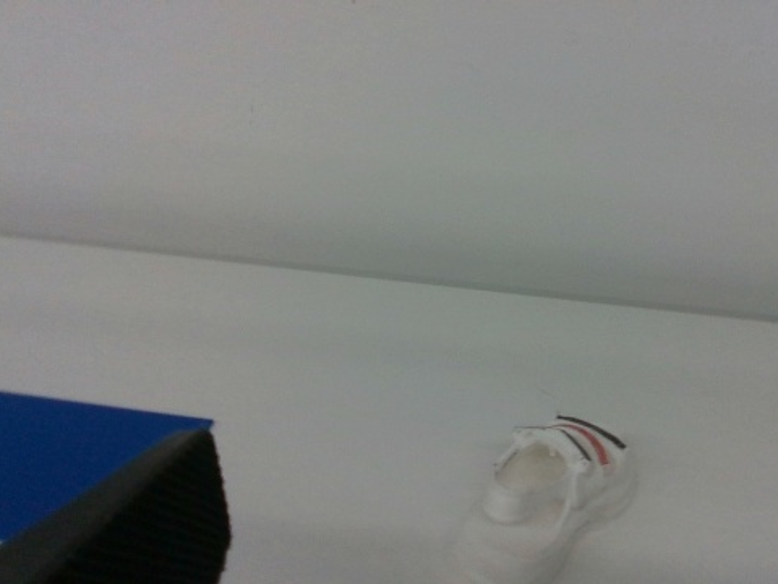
end effector lateral offset to the shoe at (561, 484) = right: 3.1 cm
